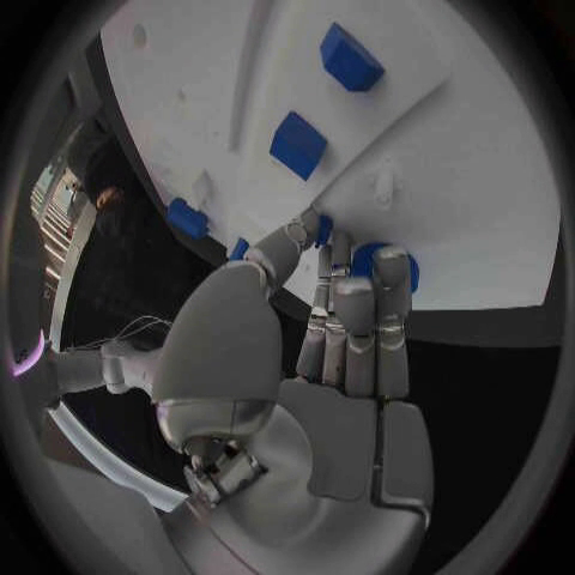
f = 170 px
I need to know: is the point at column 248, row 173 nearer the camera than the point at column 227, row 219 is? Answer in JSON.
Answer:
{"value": true}
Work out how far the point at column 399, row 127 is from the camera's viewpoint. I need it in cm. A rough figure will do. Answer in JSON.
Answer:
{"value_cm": 5}
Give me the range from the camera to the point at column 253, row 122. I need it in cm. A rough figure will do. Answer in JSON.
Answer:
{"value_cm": 8}
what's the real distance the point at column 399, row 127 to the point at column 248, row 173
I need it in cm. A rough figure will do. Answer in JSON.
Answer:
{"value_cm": 10}
